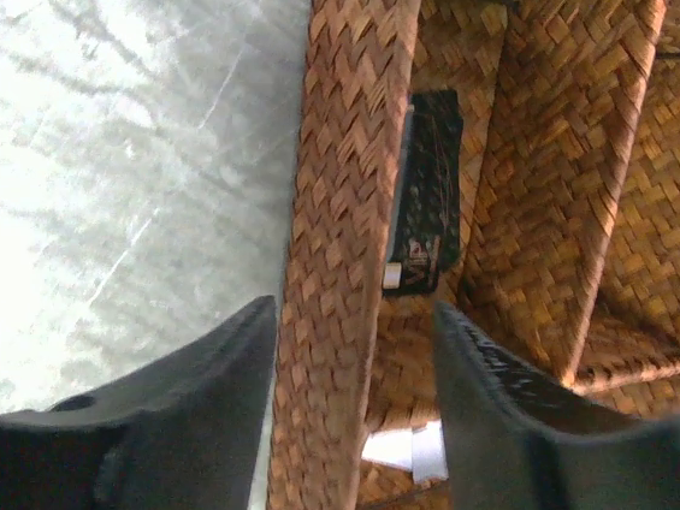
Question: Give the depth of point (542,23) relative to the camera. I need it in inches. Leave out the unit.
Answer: 8.2

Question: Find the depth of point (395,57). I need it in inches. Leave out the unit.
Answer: 5.6

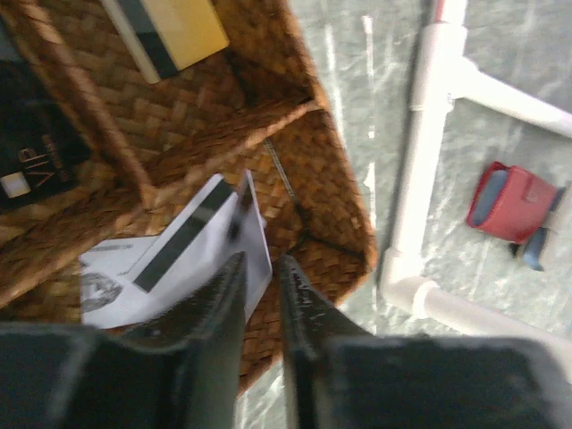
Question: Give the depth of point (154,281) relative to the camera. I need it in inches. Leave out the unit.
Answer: 9.4

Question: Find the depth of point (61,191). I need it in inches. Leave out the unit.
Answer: 7.9

